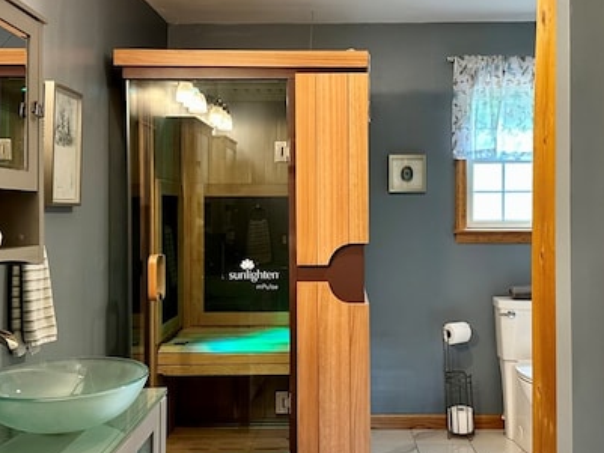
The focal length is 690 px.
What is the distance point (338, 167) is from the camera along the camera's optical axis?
300 cm

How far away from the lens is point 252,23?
4.12 metres

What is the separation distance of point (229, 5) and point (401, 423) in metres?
2.60

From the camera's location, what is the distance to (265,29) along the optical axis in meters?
4.14

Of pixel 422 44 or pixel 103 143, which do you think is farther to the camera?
pixel 422 44

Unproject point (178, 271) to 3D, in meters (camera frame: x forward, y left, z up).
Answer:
(3.12, 0.55, -0.20)

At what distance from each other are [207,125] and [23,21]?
4.18ft

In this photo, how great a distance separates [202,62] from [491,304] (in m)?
2.23

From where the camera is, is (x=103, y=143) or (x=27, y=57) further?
(x=103, y=143)

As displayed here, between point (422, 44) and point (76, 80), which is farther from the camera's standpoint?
point (422, 44)

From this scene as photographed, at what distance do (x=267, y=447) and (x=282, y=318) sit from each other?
0.60 m

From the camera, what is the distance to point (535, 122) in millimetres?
1686

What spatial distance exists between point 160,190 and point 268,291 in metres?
0.66

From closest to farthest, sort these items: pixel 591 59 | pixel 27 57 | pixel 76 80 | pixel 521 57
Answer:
1. pixel 591 59
2. pixel 27 57
3. pixel 76 80
4. pixel 521 57

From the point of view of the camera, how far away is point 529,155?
396 cm

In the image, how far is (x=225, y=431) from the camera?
314 centimetres

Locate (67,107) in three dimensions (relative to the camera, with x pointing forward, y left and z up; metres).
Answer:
(2.55, 0.85, 0.43)

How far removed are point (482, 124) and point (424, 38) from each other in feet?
2.06

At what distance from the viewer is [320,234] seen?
9.89ft

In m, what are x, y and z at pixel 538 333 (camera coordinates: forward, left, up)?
(1.68, -0.59, -0.26)

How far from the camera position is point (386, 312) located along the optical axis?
4120 millimetres

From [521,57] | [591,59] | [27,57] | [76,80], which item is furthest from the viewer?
[521,57]

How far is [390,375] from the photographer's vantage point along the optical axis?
4123mm
